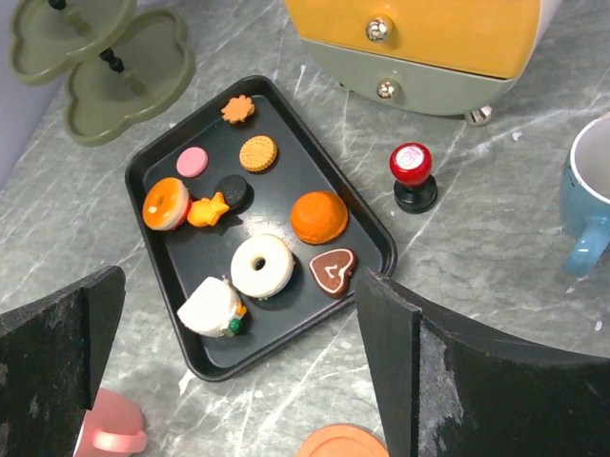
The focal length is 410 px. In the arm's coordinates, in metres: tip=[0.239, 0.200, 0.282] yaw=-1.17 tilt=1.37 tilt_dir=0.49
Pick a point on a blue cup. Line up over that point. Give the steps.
Blue cup: pixel (607, 166)
Going straight down, the gripper lands at: (367, 376)
Offset right in the picture: about 0.208 m
Offset up in the picture: about 0.134 m
Picture right, in the arm's axes = (cos(yaw), sin(yaw)) = (cos(-1.17), sin(-1.17)) = (0.390, -0.921)
Picture up, in the arm's axes = (-sin(yaw), cos(yaw)) = (0.921, 0.390)
Move = offset right * picture right + offset up * picture up = 0.208 * (0.390, -0.921) + 0.134 * (0.921, 0.390) = (0.205, -0.139) m
Target = tip + move = (0.239, 0.200) + (0.205, -0.139) = (0.444, 0.061) m
Length of the move = sqrt(0.205^2 + (-0.139)^2) = 0.248 m
Already lined up (within 0.02 m)? 0.248 >= 0.02, so no
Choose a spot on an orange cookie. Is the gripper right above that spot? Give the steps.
Orange cookie: pixel (259, 149)
Going straight down, the gripper lands at: (367, 376)
Offset right in the picture: about -0.096 m
Offset up in the picture: about 0.269 m
Picture right, in the arm's axes = (cos(yaw), sin(yaw)) = (cos(-1.17), sin(-1.17)) = (0.390, -0.921)
Picture up, in the arm's axes = (-sin(yaw), cos(yaw)) = (0.921, 0.390)
Move = offset right * picture right + offset up * picture up = -0.096 * (0.390, -0.921) + 0.269 * (0.921, 0.390) = (0.210, 0.193) m
Target = tip + move = (0.239, 0.200) + (0.210, 0.193) = (0.449, 0.393) m
Length of the move = sqrt(0.210^2 + 0.193^2) = 0.285 m
Lined up (within 0.02 m)? 0.285 >= 0.02, so no
